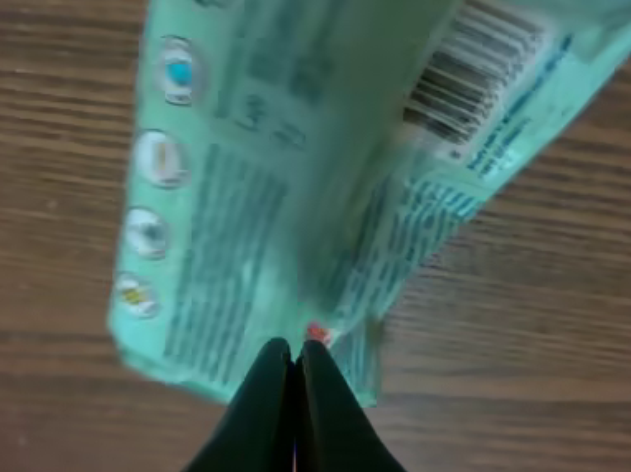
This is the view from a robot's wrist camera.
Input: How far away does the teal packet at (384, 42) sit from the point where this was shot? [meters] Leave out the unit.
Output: 0.10
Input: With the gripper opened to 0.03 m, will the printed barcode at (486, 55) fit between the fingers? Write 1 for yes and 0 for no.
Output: 1
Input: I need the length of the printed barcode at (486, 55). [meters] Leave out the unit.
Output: 0.03
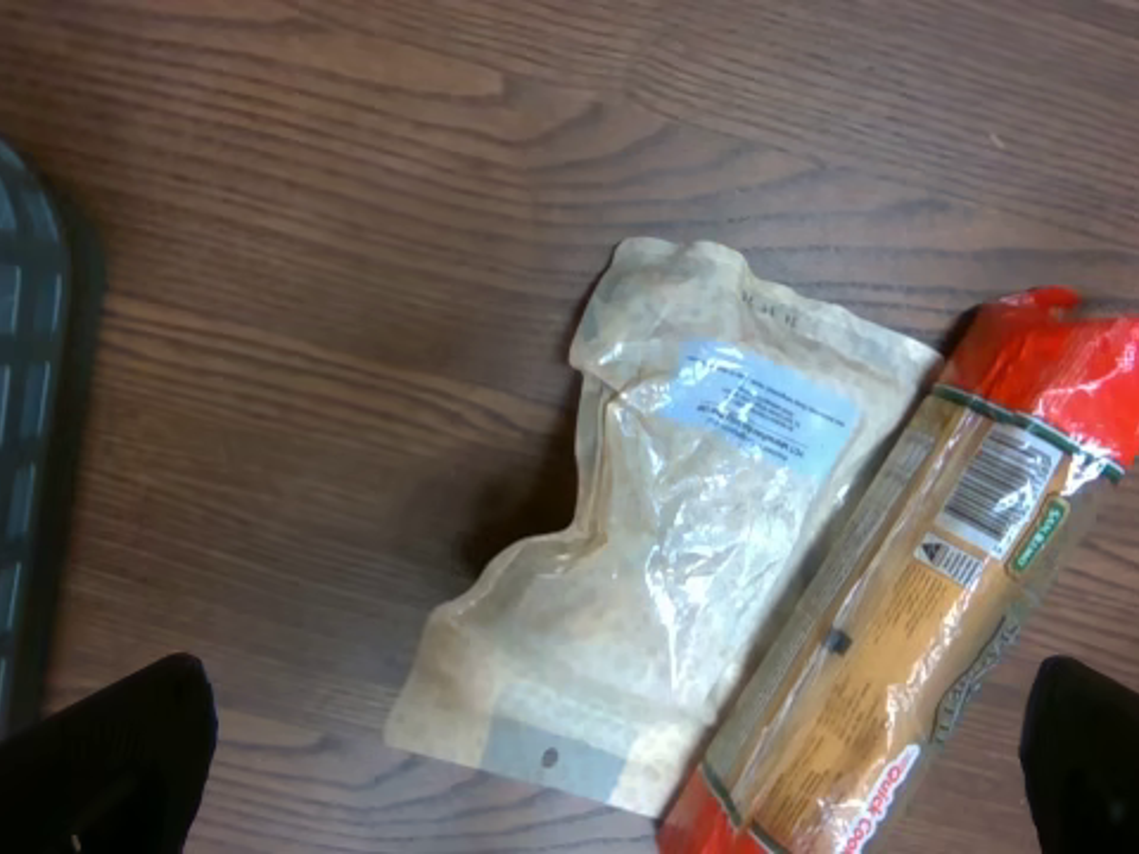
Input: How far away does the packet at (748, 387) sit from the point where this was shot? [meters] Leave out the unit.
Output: 0.29
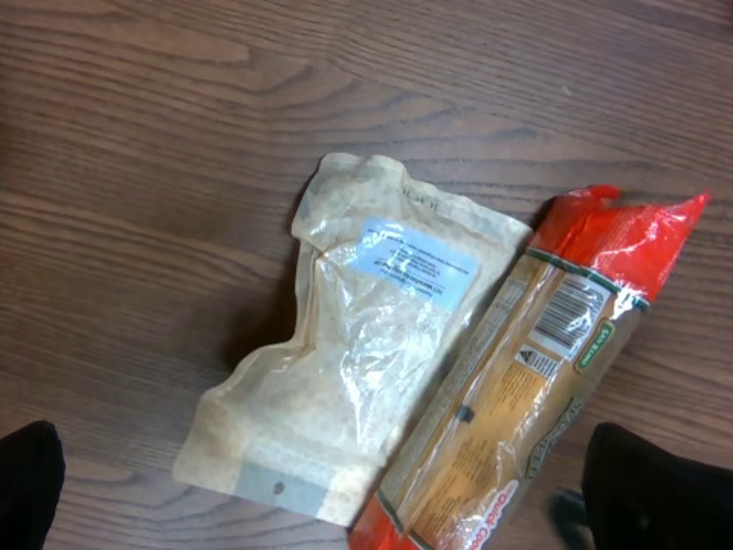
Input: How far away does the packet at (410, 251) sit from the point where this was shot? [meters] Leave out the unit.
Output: 0.29
